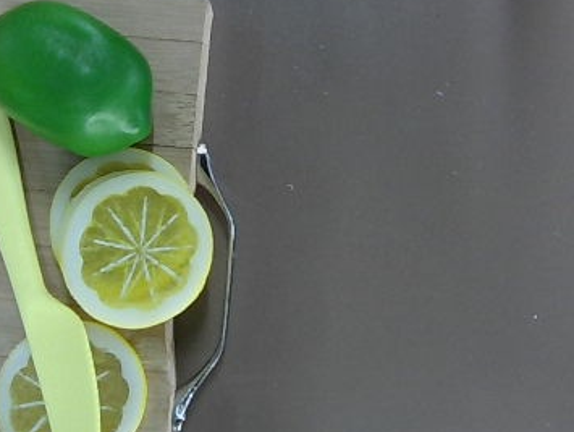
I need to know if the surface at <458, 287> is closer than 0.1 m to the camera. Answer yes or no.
No.

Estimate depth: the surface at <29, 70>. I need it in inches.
10.3 in.

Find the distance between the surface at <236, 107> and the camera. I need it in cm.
32.2 cm.

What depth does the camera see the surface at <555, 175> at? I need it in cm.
32.3 cm.

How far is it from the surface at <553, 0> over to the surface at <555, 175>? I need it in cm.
7.8 cm.

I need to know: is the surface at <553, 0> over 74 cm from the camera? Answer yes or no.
No.

